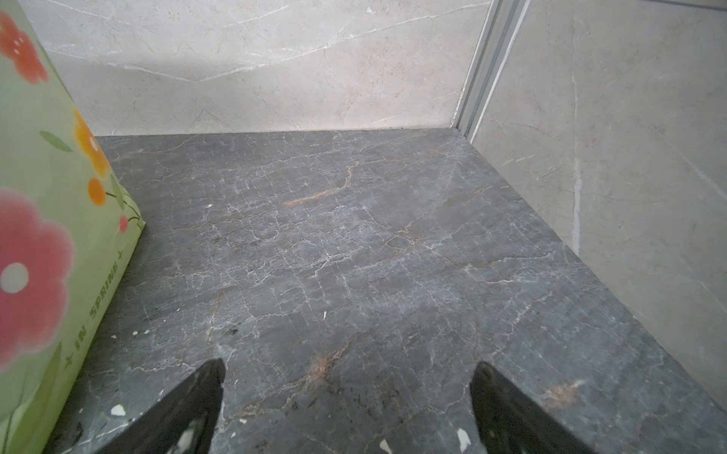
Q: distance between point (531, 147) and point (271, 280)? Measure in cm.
39.2 centimeters
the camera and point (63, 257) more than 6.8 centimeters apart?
Yes
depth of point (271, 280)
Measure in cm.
22.0 centimeters
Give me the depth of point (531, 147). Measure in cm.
36.6 centimeters
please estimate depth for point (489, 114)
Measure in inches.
17.2 inches
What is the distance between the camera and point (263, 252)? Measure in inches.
9.4 inches
